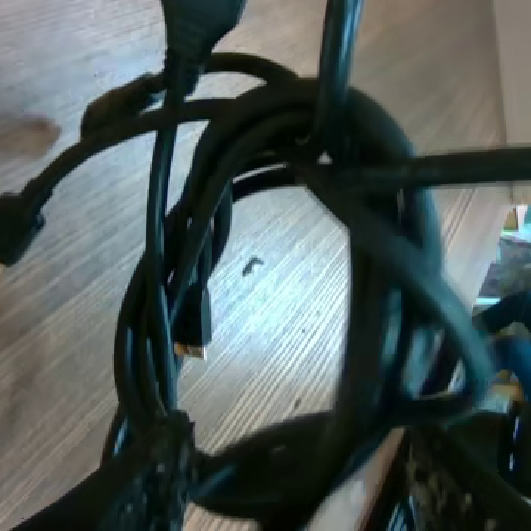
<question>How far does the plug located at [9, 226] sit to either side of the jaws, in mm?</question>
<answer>Maybe 94 mm to the left.</answer>
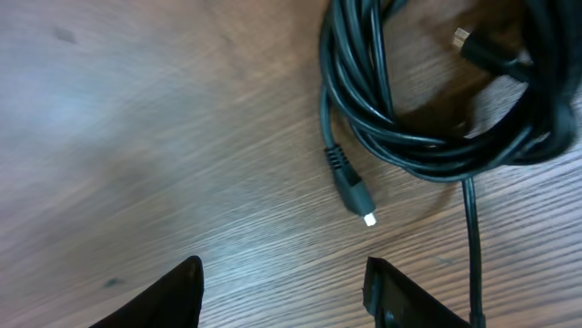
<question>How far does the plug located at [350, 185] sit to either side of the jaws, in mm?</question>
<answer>Maybe 34 mm to the right.</answer>
